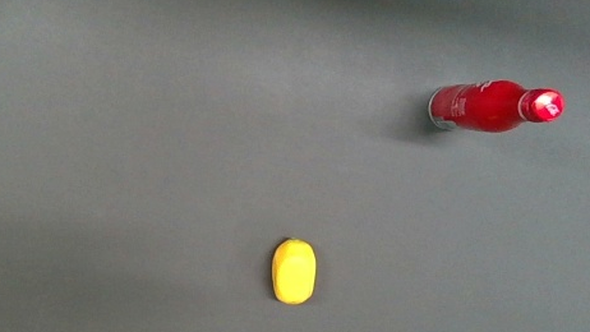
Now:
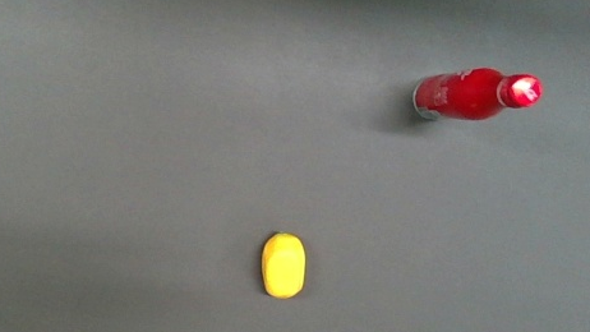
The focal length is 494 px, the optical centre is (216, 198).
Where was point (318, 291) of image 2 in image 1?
[328, 298]
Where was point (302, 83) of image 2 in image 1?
[317, 89]
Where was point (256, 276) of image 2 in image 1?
[265, 281]
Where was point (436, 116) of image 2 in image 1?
[452, 127]
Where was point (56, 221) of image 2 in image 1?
[67, 221]
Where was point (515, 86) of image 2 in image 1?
[537, 100]
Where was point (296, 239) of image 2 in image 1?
[308, 245]
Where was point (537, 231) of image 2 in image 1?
[547, 244]
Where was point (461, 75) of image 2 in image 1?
[480, 87]
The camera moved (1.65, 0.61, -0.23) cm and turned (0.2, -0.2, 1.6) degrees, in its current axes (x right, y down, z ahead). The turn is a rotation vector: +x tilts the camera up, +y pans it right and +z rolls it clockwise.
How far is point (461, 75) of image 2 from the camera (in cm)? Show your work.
Same point in image 1: (480, 87)
Lens distortion: small
Without the rotation = (480, 87) rotated by (-0.2, 0.2, -1.6) degrees = (479, 81)
Shift in x = 479 - 461 = 18 px
Pixels from centre = 479 - 216 = 263 px
Depth = (focal length × move right - pixels from centre × move ahead) / shift = (494 × 1.65 - 263 × (-0.23)) / 18 = (815.1 - (-60.49)) / 18 = 875.59 / 18 = 48.6 cm
